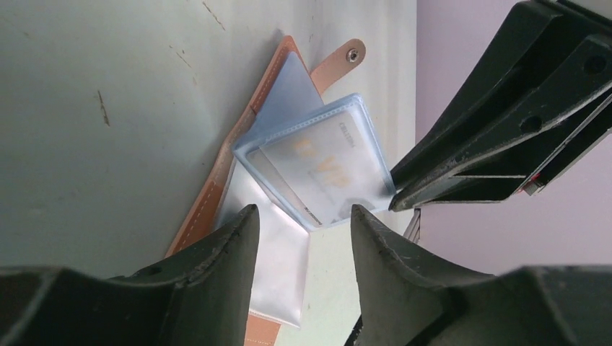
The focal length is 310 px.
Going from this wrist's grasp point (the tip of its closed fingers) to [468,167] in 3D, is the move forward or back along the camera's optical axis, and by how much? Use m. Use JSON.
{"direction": "forward", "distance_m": 0.024}

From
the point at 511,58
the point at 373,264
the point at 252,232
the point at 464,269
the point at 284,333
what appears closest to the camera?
the point at 464,269

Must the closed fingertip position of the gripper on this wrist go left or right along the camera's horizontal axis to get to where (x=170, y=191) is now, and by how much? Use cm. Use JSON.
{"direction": "left", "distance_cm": 5.2}

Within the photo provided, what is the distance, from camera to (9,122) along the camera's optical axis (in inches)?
3.04

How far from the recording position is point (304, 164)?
0.507 ft

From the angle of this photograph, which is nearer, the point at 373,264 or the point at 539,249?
the point at 373,264

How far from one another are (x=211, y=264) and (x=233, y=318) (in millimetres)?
27

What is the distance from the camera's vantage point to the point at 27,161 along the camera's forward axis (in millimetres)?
81

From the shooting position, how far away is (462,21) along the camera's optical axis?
623 mm

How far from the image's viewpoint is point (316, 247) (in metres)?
0.24

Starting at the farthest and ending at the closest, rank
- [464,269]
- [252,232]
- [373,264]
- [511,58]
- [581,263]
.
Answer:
[581,263]
[511,58]
[252,232]
[373,264]
[464,269]

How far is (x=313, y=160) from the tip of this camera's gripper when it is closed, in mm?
25

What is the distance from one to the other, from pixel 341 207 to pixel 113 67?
0.420 ft

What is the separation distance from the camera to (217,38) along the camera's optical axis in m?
0.14

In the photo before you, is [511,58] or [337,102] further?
[511,58]

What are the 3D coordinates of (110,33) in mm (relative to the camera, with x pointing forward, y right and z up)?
(98, -63, 45)

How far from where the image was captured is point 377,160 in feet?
0.52

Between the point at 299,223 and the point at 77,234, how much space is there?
0.12 m

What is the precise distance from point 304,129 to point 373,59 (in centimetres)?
25.3

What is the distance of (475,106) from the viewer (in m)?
0.17

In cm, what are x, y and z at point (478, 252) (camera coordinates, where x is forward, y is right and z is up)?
(71.0, 39.3, -18.1)

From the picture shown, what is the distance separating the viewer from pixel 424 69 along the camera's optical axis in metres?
0.67

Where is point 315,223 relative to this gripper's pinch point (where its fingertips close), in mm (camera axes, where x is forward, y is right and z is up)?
(40, 6, -13)

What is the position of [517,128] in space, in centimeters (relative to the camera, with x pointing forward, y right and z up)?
(15.3, 10.4, 2.3)

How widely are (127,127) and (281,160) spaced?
67mm

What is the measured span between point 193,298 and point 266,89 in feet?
0.42

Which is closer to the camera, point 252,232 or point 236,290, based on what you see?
point 236,290
